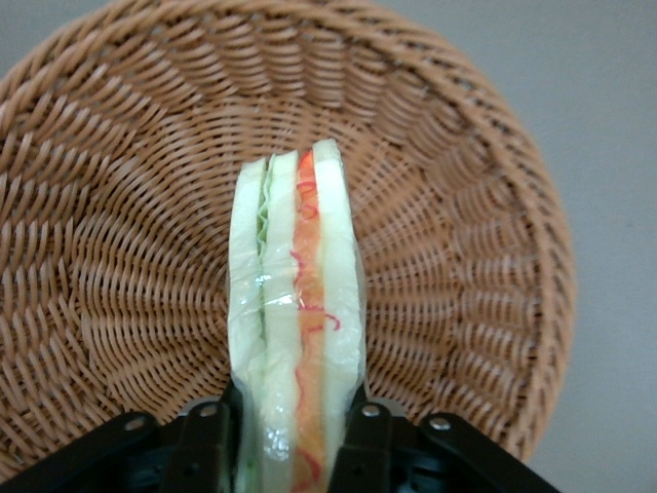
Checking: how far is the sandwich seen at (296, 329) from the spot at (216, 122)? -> Roughly 5.0 inches.
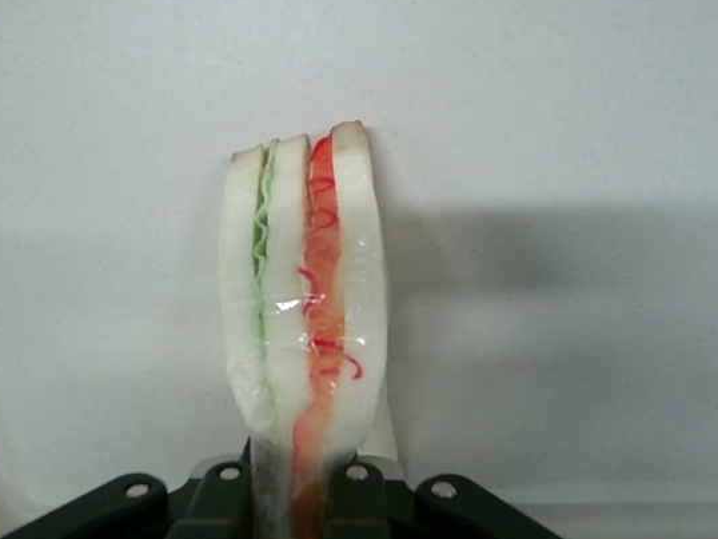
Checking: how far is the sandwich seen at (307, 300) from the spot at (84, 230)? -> Roughly 4.4 inches.
